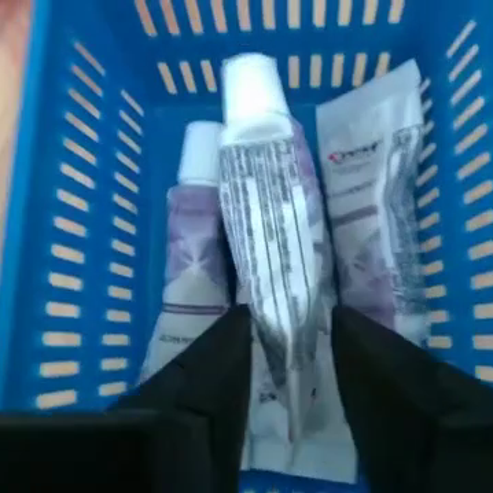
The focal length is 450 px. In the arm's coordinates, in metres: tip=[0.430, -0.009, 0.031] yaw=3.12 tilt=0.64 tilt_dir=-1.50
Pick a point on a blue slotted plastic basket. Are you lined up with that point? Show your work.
Blue slotted plastic basket: at (58, 275)
Where the gripper would land if lowered straight down: (294, 328)
Offset right in the image ≈ -0.058 m
Offset up in the image ≈ 0.013 m
Image right, in the arm's axes = (cos(yaw), sin(yaw)) = (cos(3.12), sin(3.12)) = (-1.000, 0.022)
Image up, in the arm's axes = (-sin(yaw), cos(yaw)) = (-0.022, -1.000)
Move = offset right × image right + offset up × image up = -0.058 × (-1.000, 0.022) + 0.013 × (-0.022, -1.000) = (0.058, -0.014) m
Target = tip + move = (0.430, -0.009) + (0.058, -0.014) = (0.488, -0.023) m
Length of the move = √(0.058² + (-0.014)²) = 0.060 m
Lined up (within 0.02 m)? 0.060 ≥ 0.02, so no
